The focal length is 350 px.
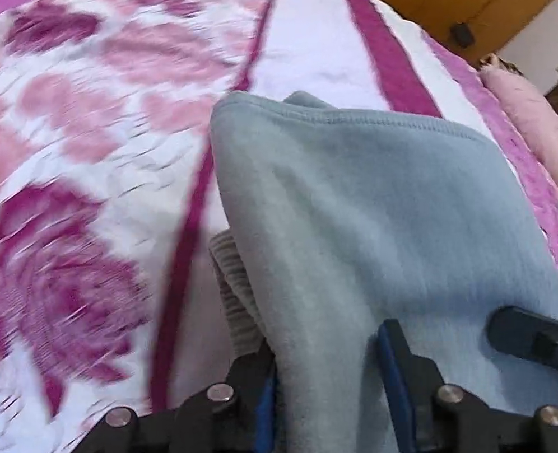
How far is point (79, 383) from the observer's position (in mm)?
137

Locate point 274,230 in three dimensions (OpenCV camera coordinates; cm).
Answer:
(-0.1, 0.1, 11.2)

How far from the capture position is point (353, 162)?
13.1 cm

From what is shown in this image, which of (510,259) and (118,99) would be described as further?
(118,99)

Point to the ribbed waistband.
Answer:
[234, 306]

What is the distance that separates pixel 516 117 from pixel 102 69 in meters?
1.549

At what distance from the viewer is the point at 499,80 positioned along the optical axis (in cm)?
131.2

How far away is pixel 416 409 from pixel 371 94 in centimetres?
45.6

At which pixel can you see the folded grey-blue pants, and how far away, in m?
(379, 261), 0.119 m

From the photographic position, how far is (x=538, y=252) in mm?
118

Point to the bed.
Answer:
[38,149]

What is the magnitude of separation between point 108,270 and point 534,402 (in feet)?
0.729

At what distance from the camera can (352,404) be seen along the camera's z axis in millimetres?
95

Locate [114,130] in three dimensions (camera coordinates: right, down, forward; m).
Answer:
(-0.115, -0.066, 0.211)

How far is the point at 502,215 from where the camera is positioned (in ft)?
0.404

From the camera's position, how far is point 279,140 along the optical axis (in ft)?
0.427

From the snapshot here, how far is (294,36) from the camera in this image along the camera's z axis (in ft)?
1.448

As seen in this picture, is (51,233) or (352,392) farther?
(51,233)

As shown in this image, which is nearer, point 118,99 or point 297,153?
point 297,153

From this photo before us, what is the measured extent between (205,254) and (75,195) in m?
0.089
